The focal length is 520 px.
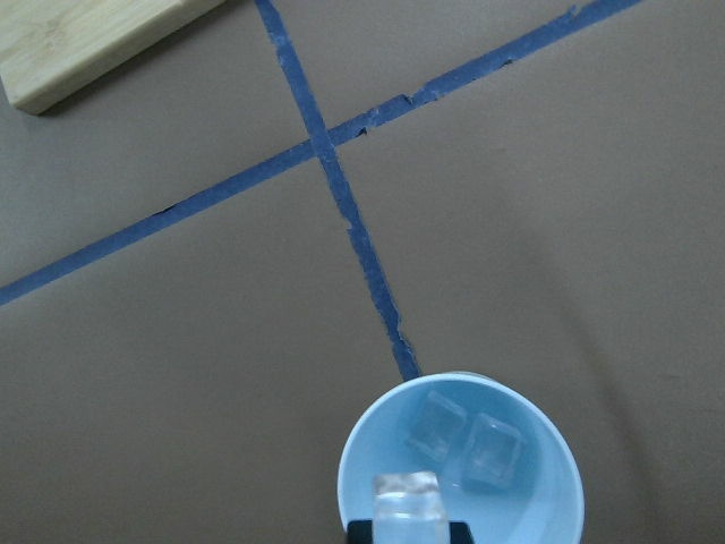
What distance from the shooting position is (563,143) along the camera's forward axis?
24.2 centimetres

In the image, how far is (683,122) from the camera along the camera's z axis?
0.758ft

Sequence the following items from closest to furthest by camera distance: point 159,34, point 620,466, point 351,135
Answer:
point 620,466 → point 351,135 → point 159,34

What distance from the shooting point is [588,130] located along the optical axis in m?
0.240

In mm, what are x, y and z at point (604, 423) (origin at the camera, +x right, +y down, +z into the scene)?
(107, 68, 233)

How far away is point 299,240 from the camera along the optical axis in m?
0.269

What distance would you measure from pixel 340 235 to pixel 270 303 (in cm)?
5.1

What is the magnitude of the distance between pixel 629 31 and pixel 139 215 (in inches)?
10.34

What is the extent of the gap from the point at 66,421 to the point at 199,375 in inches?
3.47

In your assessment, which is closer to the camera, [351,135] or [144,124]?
[351,135]

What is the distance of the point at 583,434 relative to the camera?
9.24 inches

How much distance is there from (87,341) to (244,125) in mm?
150

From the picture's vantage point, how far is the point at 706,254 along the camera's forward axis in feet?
0.744

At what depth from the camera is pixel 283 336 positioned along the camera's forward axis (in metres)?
0.269

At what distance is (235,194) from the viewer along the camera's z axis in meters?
0.278

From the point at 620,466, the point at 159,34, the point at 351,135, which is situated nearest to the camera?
the point at 620,466

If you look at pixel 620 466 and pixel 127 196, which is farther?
pixel 127 196

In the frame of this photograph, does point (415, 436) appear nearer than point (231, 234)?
Yes

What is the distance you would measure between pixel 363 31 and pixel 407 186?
0.084 m

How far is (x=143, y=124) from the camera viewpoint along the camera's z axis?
0.959 ft

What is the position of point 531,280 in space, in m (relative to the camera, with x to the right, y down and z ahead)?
(0.078, 0.005, 0.243)

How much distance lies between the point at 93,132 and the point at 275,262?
135 mm

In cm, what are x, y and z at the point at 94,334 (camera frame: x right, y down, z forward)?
(-15.1, 3.6, 29.4)
